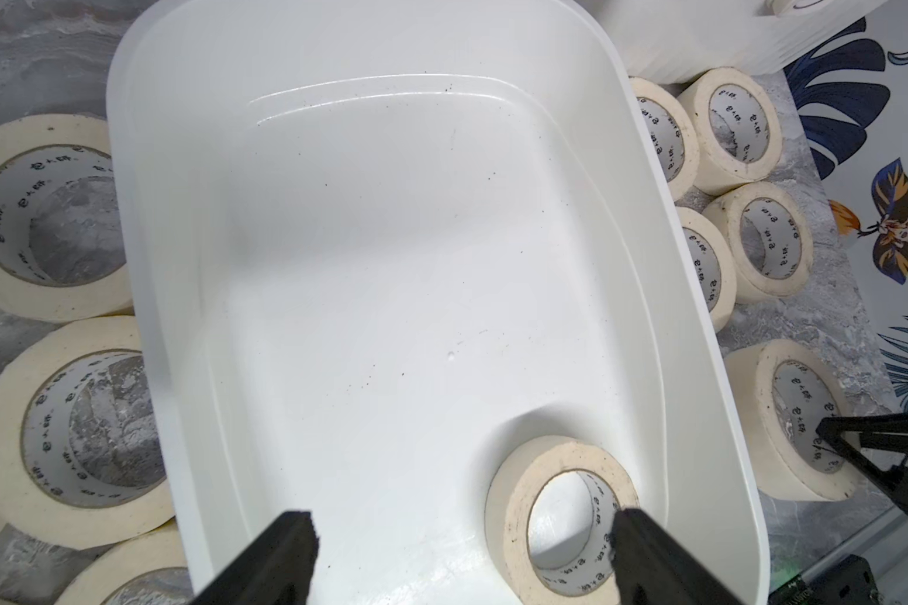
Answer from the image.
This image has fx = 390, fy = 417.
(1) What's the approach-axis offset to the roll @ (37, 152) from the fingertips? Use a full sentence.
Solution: The forward offset of the roll @ (37, 152) from the gripper's fingertips along the approach axis is 181 millimeters.
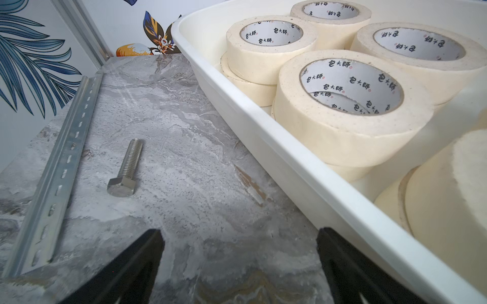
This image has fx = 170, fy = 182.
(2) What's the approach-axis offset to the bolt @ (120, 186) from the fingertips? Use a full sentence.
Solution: The forward offset of the bolt @ (120, 186) from the gripper's fingertips along the approach axis is 65 millimeters.
